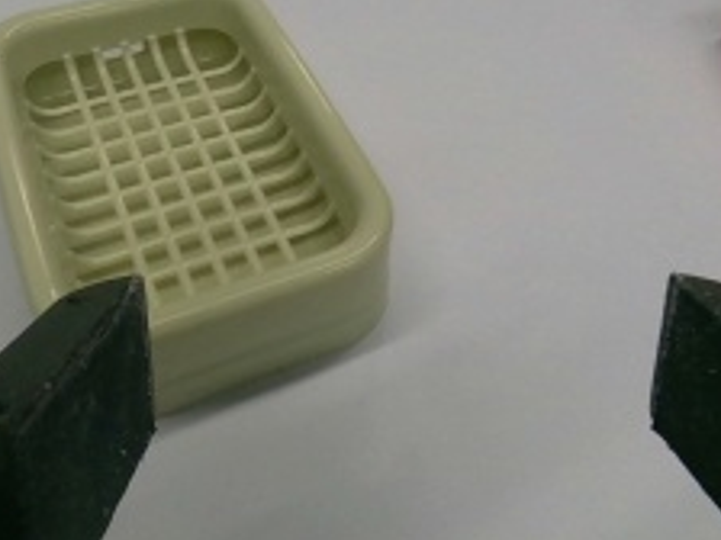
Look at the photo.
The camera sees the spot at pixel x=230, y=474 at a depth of 157 millimeters.
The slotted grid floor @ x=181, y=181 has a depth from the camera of 186 millimeters.
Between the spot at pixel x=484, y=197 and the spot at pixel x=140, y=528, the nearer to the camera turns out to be the spot at pixel x=140, y=528.
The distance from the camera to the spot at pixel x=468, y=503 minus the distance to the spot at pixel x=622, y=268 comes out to -43 millimeters.
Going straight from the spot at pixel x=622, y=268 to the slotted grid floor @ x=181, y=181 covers 125 millimeters.
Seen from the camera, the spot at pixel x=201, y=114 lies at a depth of 210 millimeters.
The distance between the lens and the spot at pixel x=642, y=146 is 231 millimeters.
